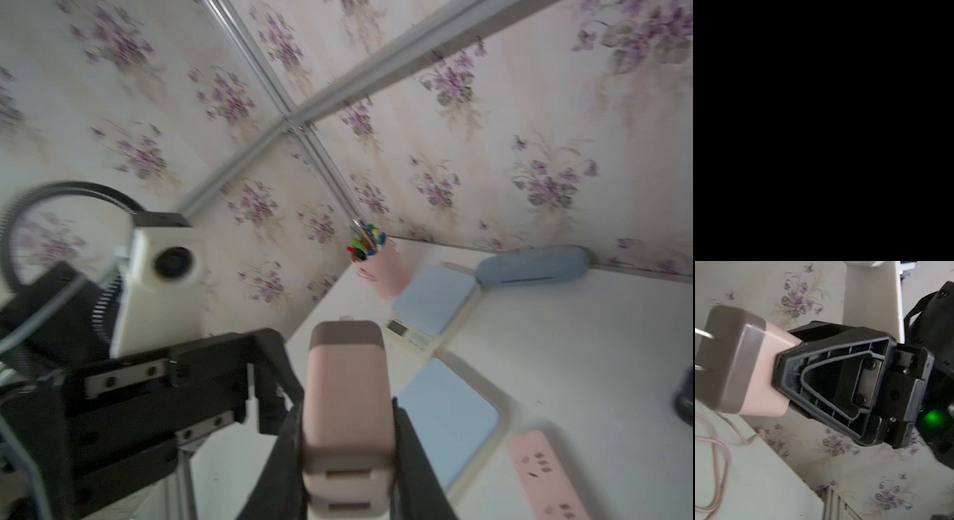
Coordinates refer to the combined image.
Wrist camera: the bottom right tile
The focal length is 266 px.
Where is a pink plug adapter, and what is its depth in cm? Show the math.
Location: (737, 363)
Edges: (732, 413), (760, 317)
Size in the image = sqrt((760 - 732)**2 + (413 - 317)**2) = 100 px
Real size ~ 4.1 cm
Distance = focal length * real size / size in the image = 266 * 4.1 / 100 = 10.9 cm
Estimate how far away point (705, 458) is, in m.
0.528
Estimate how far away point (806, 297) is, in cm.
67.0
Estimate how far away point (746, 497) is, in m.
0.539
